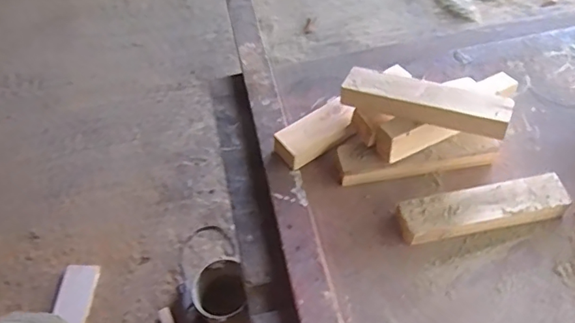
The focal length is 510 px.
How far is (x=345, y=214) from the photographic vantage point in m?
0.784

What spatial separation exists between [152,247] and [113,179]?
1.051 feet

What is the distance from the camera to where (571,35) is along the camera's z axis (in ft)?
3.306

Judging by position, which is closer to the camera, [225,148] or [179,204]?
[225,148]

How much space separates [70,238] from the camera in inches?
75.18

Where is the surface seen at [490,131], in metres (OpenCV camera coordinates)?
(0.294, -0.043, 0.731)

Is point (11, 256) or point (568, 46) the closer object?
point (568, 46)

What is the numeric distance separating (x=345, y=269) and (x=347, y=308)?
58mm

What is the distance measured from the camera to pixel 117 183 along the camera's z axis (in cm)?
194.2

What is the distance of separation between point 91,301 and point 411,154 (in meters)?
1.316

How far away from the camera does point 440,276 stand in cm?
73.4

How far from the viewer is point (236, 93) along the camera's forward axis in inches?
37.70

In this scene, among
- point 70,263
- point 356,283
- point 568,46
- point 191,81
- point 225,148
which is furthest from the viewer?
point 191,81

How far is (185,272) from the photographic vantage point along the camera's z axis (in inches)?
68.41

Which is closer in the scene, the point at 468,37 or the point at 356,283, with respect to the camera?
the point at 356,283

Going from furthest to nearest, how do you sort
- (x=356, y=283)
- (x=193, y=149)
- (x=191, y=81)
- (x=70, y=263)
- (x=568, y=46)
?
(x=191, y=81) → (x=193, y=149) → (x=70, y=263) → (x=568, y=46) → (x=356, y=283)

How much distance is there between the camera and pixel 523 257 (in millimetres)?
739

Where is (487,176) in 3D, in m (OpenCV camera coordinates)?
(0.333, 0.024, 0.839)

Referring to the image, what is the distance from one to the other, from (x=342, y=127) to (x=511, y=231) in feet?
0.989

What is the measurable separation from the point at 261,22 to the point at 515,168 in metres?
1.741

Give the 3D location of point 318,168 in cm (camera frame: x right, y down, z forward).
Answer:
(5.1, 1.1, 82.5)

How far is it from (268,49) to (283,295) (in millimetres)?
1693

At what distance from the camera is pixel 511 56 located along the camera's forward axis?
97.8 cm
